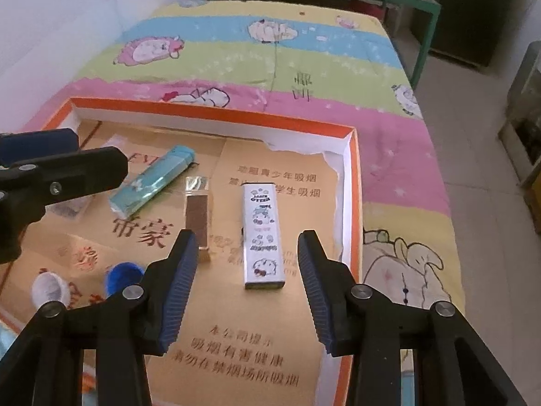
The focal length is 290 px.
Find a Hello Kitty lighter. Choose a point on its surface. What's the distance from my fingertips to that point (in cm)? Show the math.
Where the fingertips would meet: pixel (252, 241), depth ≈ 12.9 cm
Hello Kitty lighter: pixel (261, 237), depth ≈ 18.2 cm
Ahead = object depth − fingertip depth = 18.2 − 12.9 = 5.3 cm
Right of the fingertips ≈ 0.6 cm
Down from the fingertips ≈ 1.2 cm
Total distance = √(ahead² + right² + down²) = √(5.3² + 0.6² + 1.2²) = 5.5 cm
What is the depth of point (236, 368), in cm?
13.7
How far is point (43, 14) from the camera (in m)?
0.285
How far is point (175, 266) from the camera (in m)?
0.092
